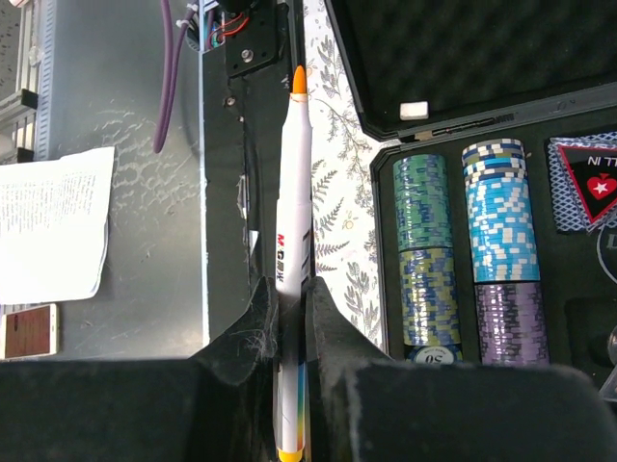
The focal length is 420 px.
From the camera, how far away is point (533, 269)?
0.27 metres

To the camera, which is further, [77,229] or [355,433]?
[77,229]

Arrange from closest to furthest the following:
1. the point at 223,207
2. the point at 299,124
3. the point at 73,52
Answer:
the point at 299,124, the point at 223,207, the point at 73,52

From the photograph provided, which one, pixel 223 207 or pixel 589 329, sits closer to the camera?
pixel 589 329

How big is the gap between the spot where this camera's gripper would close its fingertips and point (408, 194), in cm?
18.2

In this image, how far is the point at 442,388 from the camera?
33 mm

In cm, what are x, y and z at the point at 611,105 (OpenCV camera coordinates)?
(19.0, -7.9, 26.5)

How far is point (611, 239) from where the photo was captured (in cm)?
25.2

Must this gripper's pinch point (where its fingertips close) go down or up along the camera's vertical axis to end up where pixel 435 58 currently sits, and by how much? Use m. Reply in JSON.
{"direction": "up", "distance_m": 0.145}

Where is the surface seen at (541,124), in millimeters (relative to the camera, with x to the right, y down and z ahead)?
(156, -72, 284)

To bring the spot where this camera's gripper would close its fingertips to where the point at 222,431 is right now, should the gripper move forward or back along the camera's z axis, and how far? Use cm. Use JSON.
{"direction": "back", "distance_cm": 11.3}

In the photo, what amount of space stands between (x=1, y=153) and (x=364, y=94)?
2.327 feet

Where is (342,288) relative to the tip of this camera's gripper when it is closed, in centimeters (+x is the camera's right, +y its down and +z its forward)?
(3.7, 3.4, 24.3)

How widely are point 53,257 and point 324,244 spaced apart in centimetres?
44.1

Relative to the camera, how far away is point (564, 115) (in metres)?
0.28

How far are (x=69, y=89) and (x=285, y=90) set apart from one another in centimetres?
42.4

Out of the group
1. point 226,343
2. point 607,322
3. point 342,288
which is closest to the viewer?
point 226,343

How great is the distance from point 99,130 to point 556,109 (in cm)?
57.8

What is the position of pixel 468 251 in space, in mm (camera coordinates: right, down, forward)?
(111, 14, 293)

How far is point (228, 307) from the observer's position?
0.45m

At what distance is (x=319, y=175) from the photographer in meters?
0.42

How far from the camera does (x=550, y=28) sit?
0.27 metres

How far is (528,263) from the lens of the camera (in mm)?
265

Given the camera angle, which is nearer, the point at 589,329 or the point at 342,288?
the point at 589,329

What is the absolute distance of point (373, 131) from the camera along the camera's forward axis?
332mm

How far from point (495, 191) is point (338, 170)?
0.546 ft

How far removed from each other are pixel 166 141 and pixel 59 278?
265mm
